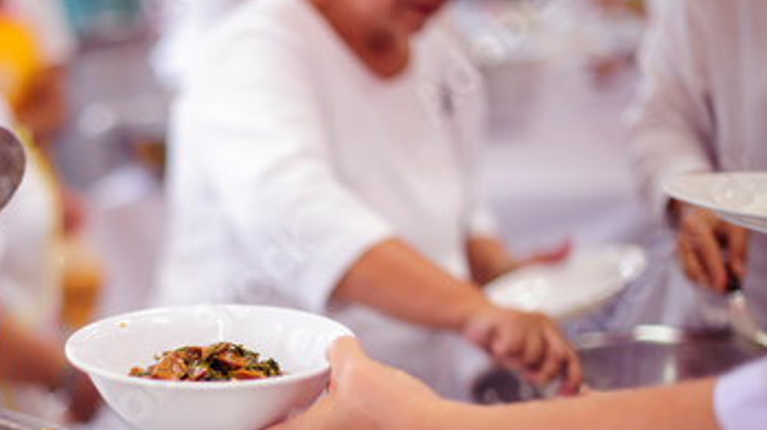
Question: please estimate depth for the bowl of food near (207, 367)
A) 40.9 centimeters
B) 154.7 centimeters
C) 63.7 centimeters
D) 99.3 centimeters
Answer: D

